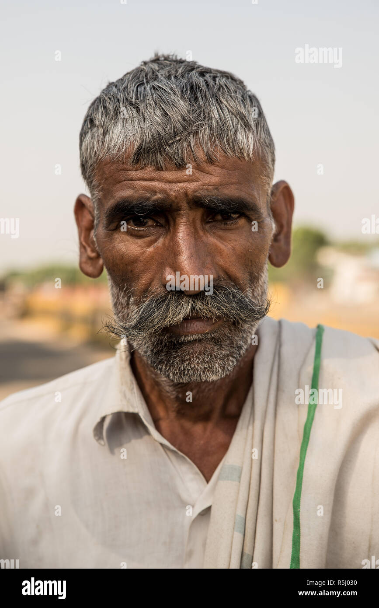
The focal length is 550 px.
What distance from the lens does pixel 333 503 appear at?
2039 mm

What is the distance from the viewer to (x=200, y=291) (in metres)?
2.04

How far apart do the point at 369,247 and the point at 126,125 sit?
1743 centimetres

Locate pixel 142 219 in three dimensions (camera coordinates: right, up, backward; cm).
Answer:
(-19, 34, -217)

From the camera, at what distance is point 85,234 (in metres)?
2.57

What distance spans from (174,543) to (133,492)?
26 cm

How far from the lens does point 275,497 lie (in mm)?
2068

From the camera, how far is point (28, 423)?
98.9 inches

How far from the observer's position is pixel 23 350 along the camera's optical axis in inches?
746

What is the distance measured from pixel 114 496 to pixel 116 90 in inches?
67.4

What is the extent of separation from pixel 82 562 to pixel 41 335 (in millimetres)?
19180

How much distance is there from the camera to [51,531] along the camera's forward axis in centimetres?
228

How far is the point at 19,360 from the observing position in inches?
697

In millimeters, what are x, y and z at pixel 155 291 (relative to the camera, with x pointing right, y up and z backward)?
(-131, 50, -2123)

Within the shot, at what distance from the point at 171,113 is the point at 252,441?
1327 mm

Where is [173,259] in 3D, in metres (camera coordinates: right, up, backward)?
(-0.06, 0.17, -2.04)

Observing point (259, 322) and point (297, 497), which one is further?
point (259, 322)

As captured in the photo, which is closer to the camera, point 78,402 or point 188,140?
point 188,140

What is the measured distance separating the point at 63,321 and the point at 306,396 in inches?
748

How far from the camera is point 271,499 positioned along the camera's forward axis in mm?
2094
